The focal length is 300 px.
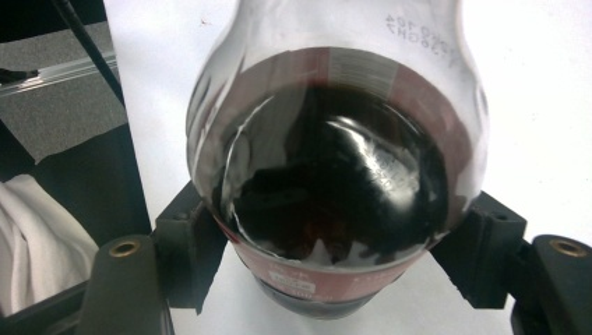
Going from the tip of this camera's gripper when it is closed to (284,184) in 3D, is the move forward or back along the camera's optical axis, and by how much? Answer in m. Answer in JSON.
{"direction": "back", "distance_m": 0.050}

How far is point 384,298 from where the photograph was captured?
0.539 ft

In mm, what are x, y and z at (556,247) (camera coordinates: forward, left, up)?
(64, -55, -17)

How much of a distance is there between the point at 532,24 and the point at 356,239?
0.34 metres

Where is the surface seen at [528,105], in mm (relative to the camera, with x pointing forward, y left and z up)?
(231, -179, 47)

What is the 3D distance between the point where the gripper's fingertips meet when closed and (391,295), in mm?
93

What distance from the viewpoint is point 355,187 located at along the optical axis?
61 millimetres

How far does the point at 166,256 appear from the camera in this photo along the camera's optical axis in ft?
0.23

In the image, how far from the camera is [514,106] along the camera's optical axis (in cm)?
23.1

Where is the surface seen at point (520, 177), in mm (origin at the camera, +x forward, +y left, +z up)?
(200, -149, -7)

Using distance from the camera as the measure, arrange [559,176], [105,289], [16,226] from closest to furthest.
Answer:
[105,289]
[559,176]
[16,226]

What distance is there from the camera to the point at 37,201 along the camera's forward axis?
0.28 m

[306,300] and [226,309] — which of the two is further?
[226,309]

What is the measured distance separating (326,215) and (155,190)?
0.17m

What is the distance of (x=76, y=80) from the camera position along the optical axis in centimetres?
123.7

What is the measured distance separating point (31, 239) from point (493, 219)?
274 millimetres

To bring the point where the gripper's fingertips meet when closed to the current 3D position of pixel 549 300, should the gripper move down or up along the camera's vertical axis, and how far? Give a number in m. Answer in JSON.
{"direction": "down", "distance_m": 0.018}

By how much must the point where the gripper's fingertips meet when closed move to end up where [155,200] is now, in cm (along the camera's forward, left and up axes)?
(8.4, 9.9, -1.5)

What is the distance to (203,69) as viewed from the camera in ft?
0.84

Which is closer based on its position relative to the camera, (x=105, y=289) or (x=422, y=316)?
(x=105, y=289)

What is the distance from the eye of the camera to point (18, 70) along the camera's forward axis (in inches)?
50.16

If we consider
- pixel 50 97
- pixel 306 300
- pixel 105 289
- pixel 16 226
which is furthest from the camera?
pixel 50 97

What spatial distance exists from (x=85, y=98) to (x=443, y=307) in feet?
4.63

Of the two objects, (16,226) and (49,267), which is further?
(16,226)

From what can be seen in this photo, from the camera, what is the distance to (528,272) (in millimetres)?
65

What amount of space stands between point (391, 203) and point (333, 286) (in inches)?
0.89
